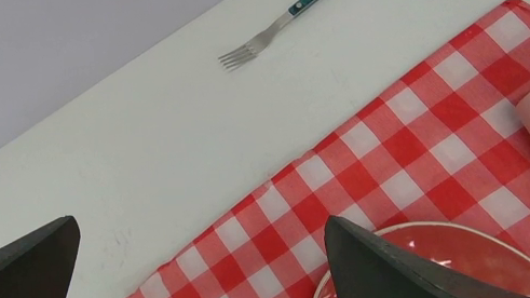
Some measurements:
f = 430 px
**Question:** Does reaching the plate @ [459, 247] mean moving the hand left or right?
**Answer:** Right.

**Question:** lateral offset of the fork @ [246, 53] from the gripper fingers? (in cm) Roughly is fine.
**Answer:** Estimate: 5 centimetres to the right.

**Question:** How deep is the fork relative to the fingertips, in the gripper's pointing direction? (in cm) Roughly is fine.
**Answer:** Roughly 37 centimetres.

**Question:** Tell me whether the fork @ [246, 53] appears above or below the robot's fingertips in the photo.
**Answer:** In the photo, the fork @ [246, 53] is above the robot's fingertips.

